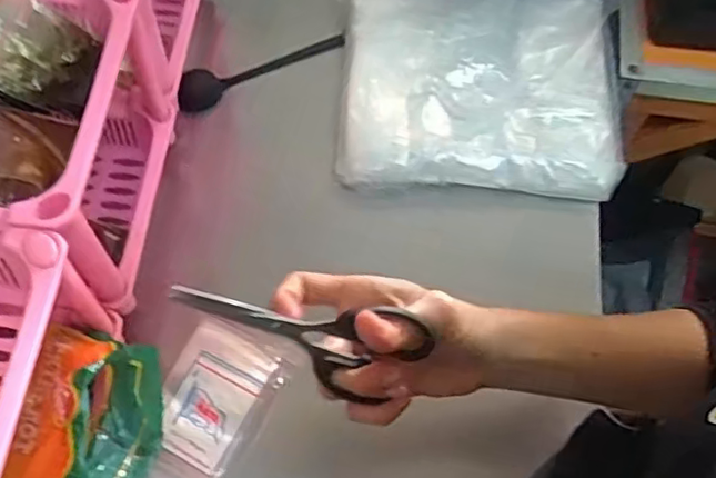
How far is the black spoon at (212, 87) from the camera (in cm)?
68.8
